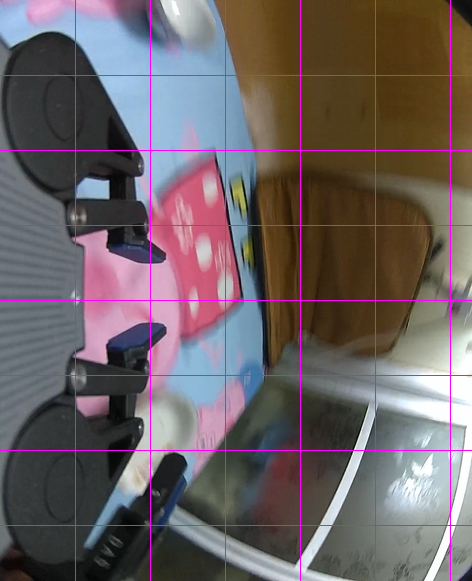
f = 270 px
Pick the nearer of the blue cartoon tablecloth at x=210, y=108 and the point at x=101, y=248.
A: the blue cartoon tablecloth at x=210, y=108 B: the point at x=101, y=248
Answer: B
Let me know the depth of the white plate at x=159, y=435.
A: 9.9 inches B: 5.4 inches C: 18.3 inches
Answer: A
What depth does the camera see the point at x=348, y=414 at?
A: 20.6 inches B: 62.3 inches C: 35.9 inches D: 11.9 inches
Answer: A
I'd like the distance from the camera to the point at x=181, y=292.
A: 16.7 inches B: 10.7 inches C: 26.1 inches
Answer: B
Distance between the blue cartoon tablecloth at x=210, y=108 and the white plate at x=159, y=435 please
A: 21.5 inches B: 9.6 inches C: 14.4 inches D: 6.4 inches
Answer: C
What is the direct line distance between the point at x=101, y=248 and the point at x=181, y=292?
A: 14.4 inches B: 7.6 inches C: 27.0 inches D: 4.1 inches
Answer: D
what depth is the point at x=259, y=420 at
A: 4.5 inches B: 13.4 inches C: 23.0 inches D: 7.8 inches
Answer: C
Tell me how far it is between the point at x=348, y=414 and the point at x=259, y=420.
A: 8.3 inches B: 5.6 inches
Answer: A
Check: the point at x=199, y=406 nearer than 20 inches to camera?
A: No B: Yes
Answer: B
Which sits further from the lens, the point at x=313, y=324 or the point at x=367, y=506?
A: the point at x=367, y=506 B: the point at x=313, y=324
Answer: B
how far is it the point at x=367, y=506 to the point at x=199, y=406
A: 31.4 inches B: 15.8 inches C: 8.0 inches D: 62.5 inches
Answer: B
